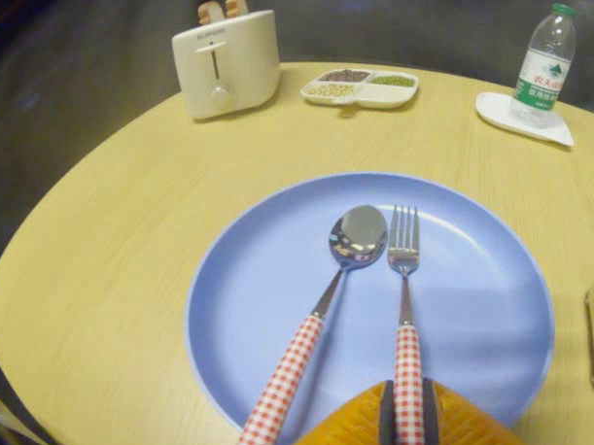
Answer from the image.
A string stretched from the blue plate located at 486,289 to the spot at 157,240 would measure 0.283 meters.
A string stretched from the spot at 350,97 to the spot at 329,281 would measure 0.308 meters.
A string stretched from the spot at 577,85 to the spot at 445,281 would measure 0.636 meters.
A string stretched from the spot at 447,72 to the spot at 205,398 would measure 0.740 meters.
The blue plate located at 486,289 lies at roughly 0.175 meters from the camera.
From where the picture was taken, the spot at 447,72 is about 0.569 meters away.
